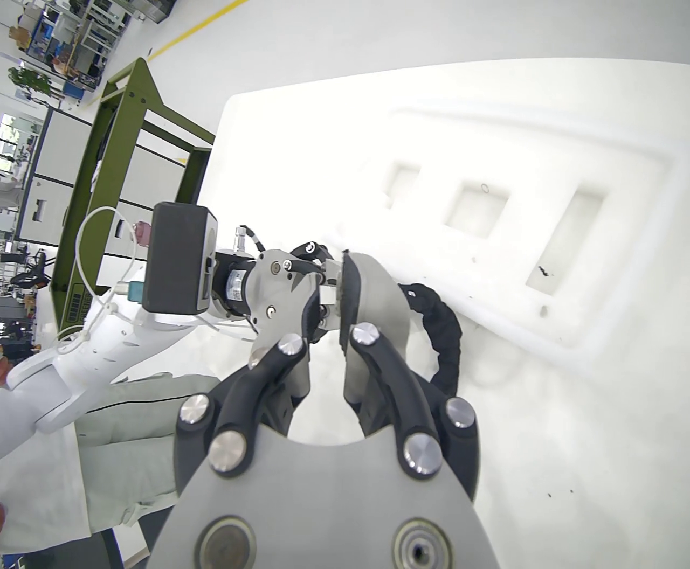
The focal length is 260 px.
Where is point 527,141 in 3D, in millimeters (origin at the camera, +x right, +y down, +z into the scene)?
(194, -134, 239)

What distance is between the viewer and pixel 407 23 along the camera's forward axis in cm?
102.2

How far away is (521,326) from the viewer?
22.6cm

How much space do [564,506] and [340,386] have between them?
27.0cm

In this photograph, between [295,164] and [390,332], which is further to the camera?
[295,164]

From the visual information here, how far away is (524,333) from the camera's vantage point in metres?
0.224

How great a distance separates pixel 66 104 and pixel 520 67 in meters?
7.012

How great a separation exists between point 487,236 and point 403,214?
0.093m

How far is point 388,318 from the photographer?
96mm

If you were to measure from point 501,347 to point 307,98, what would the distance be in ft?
1.606

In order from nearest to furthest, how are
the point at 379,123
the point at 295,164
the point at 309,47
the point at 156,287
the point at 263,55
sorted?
the point at 156,287 → the point at 379,123 → the point at 295,164 → the point at 309,47 → the point at 263,55

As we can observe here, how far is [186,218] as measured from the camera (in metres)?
0.153

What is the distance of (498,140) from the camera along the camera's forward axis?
25.5cm

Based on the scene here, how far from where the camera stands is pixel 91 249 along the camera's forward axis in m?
0.661

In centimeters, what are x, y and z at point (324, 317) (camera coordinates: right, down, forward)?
(-0.7, 3.3, 20.9)

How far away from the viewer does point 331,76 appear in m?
1.238

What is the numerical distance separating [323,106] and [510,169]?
0.320 metres

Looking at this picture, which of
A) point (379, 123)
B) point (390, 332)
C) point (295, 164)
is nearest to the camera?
point (390, 332)

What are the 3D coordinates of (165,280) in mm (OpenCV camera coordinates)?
(-98, 2, 150)

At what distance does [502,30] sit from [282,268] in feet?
3.985

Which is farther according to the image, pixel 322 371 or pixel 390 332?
pixel 322 371

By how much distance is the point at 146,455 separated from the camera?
2.145 feet

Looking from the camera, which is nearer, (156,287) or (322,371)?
(156,287)
